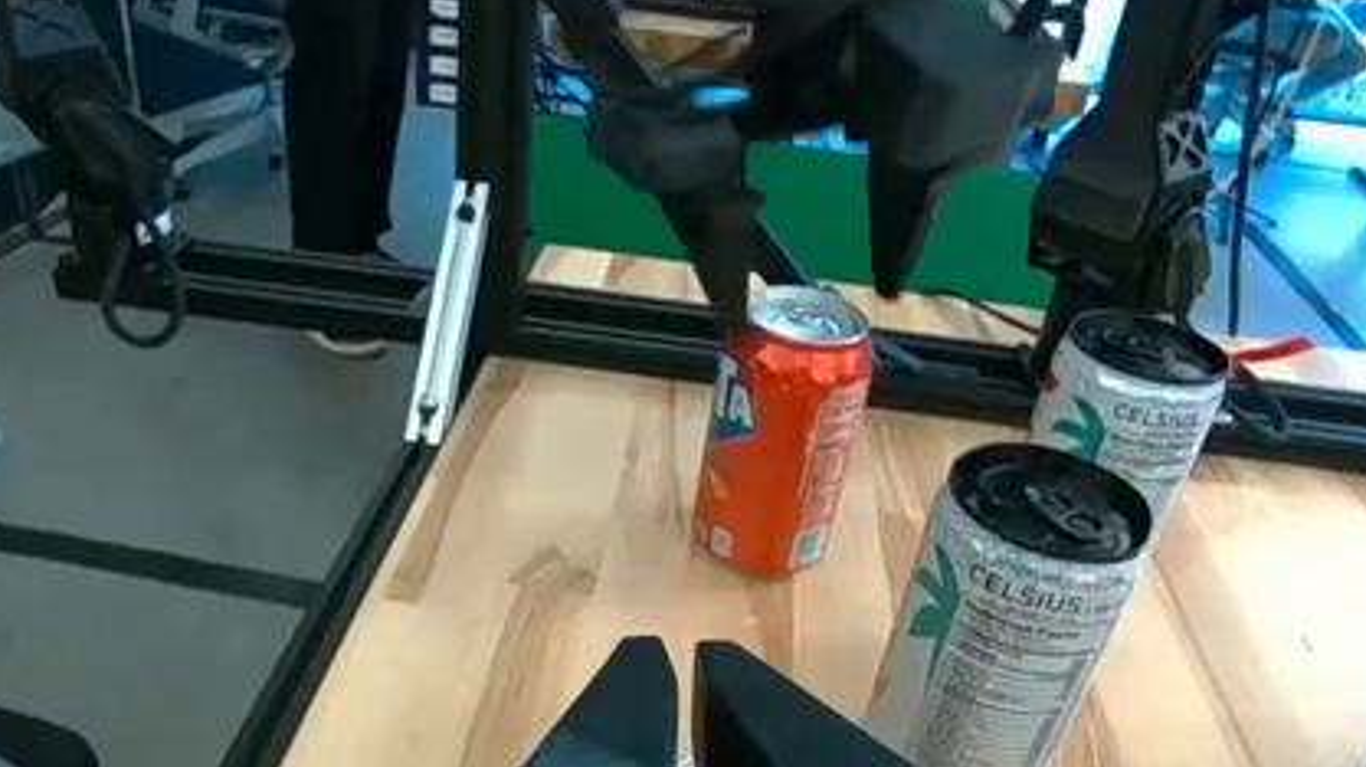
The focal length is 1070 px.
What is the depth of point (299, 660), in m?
0.433
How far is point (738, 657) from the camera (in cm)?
10.0
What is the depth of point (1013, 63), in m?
0.338
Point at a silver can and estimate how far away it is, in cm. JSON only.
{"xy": [1138, 375], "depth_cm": 36.3}
